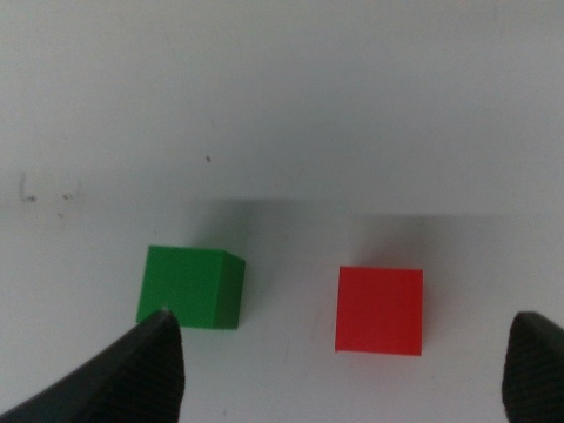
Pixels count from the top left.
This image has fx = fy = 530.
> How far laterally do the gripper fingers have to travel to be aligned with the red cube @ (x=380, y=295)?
About 0.031 metres to the right.
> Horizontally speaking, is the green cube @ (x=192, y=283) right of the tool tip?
no
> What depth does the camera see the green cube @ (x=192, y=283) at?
0.311 metres from the camera.
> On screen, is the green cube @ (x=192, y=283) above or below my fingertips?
In the picture, the green cube @ (x=192, y=283) is above the fingertips.
